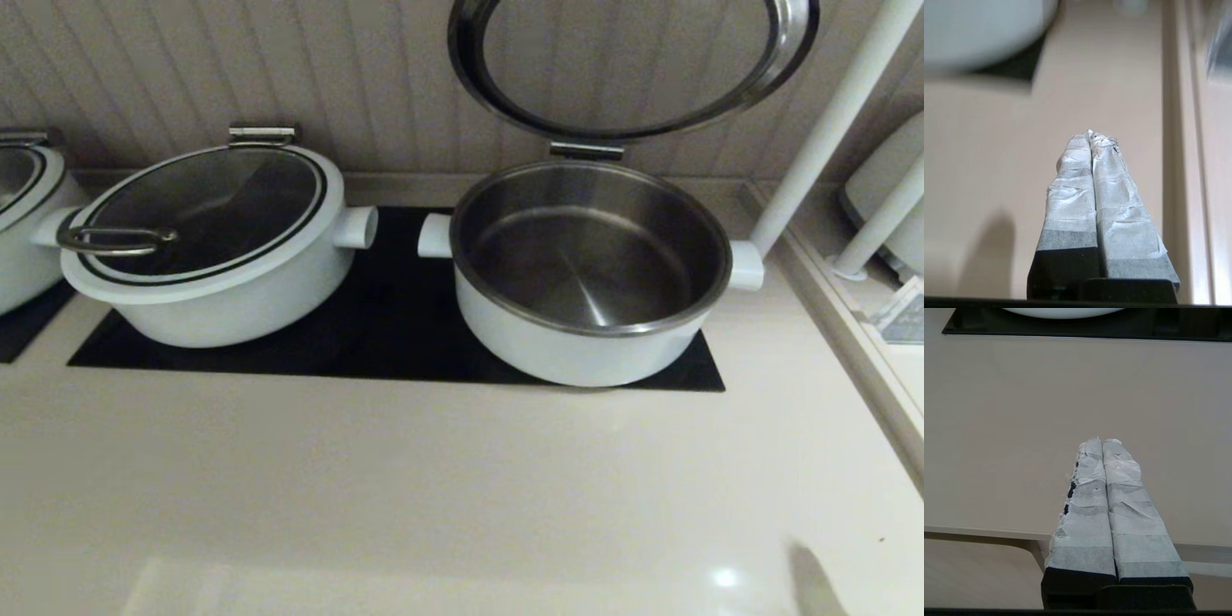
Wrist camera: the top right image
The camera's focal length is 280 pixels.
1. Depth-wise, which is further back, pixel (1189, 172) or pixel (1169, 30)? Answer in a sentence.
Of pixel (1189, 172) and pixel (1169, 30), the one with the larger depth is pixel (1169, 30).
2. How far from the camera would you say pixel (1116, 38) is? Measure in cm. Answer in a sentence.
The range from the camera to pixel (1116, 38) is 40.5cm.
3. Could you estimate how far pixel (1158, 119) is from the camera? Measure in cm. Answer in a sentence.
The range from the camera to pixel (1158, 119) is 32.9cm.
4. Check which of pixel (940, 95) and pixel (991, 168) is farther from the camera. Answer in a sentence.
Between pixel (940, 95) and pixel (991, 168), the object deeper in the scene is pixel (940, 95).
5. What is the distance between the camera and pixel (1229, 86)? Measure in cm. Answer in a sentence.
Pixel (1229, 86) sits 34.4cm from the camera.
